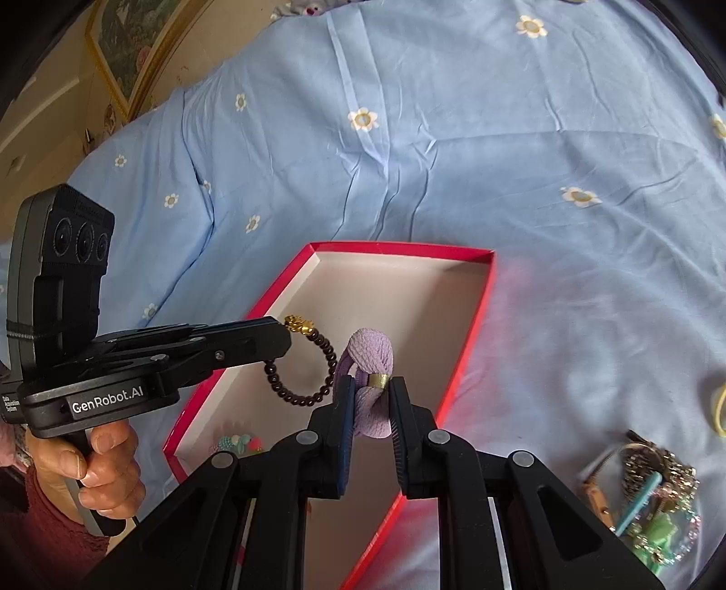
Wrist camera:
- How much farther into the scene does the spot at pixel (179, 193) lie than the spot at pixel (533, 114)?
Options: 24.6 inches | 42.1 inches | 14.3 inches | 72.3 inches
- 14.3 inches
- Estimate how far from the lens the spot at pixel (440, 196) is.
Options: 24.8 inches | 12.4 inches | 35.0 inches | 17.6 inches
- 12.4 inches
- Distance from camera: which is greater, the spot at pixel (304, 291) or the spot at pixel (293, 457)?
Options: the spot at pixel (304, 291) | the spot at pixel (293, 457)
- the spot at pixel (304, 291)
- In three-dimensional space, how far apart are the spot at pixel (440, 196) and the spot at pixel (304, 291)?
Options: 38.4 inches | 22.6 inches | 13.3 inches | 7.9 inches
- 7.9 inches
- How far away does the spot at pixel (294, 327) sit from the point where this was shot?
Options: 6.1 inches | 10.7 inches | 19.0 inches
- 6.1 inches
- How far off is the spot at pixel (303, 472) from whoever took this picture?
Options: 5.4 inches | 2.7 inches
- 2.7 inches
